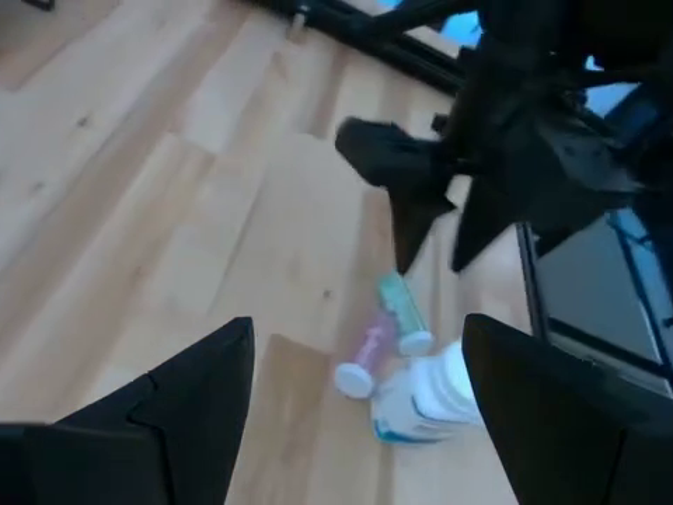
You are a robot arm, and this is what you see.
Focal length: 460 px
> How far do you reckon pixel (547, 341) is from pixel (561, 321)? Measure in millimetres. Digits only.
1505
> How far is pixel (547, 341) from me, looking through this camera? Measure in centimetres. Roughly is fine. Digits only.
42
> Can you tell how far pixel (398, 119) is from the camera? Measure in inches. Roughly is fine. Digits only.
21
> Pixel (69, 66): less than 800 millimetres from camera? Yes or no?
Yes
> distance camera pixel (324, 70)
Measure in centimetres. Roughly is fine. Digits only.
54
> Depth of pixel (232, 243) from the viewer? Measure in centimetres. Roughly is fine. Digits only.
34
